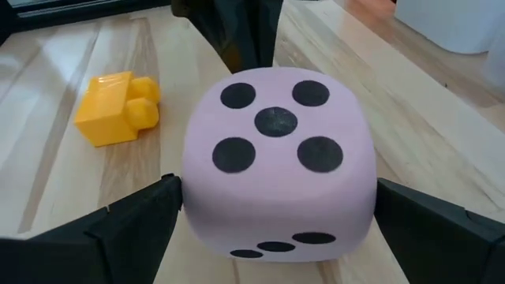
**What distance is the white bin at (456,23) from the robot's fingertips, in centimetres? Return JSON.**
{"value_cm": 28}

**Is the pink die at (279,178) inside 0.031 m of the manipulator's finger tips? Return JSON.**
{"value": true}

